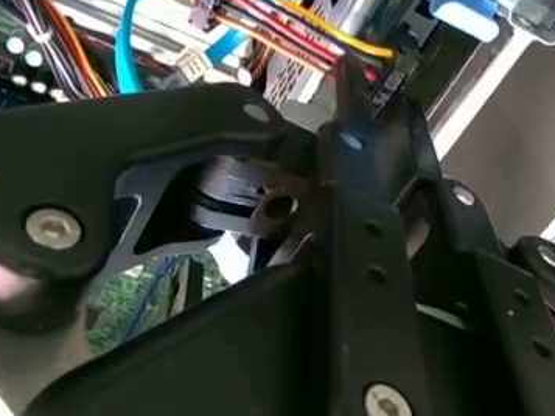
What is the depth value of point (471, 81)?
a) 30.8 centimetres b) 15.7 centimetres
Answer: b)
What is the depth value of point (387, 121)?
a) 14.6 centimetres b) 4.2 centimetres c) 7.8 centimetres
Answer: a)
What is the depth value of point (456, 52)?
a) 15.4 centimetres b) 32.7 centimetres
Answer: a)
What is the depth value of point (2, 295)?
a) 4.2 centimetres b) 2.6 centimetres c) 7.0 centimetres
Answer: c)
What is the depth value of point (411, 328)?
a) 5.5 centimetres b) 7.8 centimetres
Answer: b)
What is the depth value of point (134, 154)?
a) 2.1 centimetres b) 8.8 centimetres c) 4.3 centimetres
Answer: b)
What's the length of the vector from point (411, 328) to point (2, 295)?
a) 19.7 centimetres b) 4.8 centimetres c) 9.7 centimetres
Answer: b)
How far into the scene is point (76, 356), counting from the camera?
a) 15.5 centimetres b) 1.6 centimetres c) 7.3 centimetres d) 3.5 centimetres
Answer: c)
